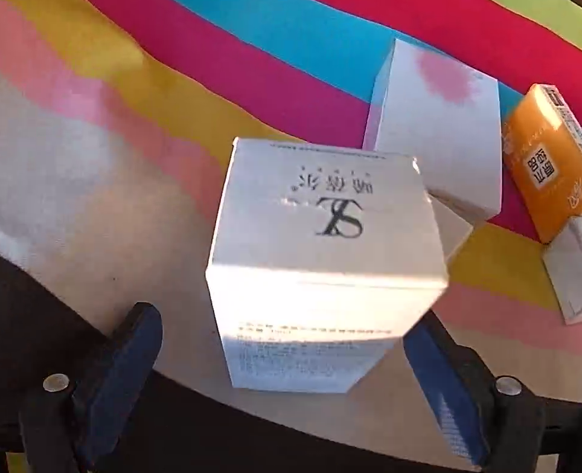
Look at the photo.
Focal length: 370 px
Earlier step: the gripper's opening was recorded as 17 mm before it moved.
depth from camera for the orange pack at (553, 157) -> 0.154 metres
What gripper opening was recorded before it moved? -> The recorded gripper opening was 17 mm.
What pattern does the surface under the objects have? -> Multicoloured stripes
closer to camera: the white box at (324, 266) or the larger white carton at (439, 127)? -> the white box
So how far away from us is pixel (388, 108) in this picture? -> 0.157 metres
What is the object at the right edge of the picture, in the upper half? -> It is an orange box with a white printed square on its side.
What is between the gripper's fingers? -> A white box with dark lettering on top
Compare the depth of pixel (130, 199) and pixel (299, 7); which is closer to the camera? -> pixel (130, 199)
